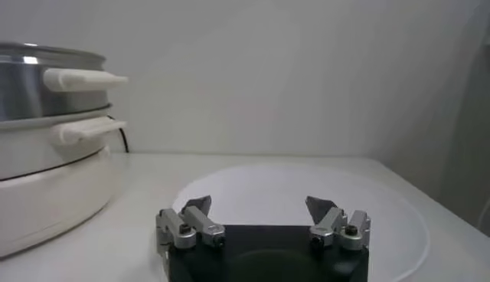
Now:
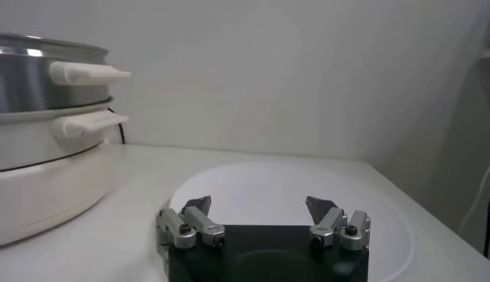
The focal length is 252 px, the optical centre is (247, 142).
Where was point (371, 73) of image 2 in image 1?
[374, 69]
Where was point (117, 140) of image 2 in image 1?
[120, 149]
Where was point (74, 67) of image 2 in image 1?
[69, 73]
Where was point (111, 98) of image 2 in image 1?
[110, 105]
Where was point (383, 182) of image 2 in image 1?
[392, 179]
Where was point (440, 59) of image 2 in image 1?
[444, 50]
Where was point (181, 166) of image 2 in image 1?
[184, 172]
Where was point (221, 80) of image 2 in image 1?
[222, 83]
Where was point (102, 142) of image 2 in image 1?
[102, 149]
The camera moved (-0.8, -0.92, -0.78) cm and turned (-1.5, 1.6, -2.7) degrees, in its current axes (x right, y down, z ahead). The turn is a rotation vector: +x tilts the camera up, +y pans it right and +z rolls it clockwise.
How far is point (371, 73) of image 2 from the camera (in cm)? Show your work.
Same point in image 1: (374, 69)
Lens distortion: small
Corrected for the turn = (374, 69) rotated by (1.5, -1.6, 2.7) degrees = (370, 69)
Disparity in y = 69 - 73 = -4 px, too small to triangulate
Estimated depth: about 58.2 cm
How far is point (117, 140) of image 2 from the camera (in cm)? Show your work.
Same point in image 1: (120, 149)
Lens distortion: small
Corrected for the turn = (120, 149) rotated by (1.5, -1.6, 2.7) degrees = (111, 136)
Disparity in x = 111 - 117 = -6 px, too small to triangulate
Estimated depth: about 65.6 cm
